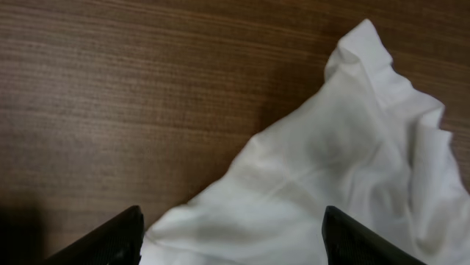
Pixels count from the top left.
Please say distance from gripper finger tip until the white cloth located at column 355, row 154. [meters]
0.111m
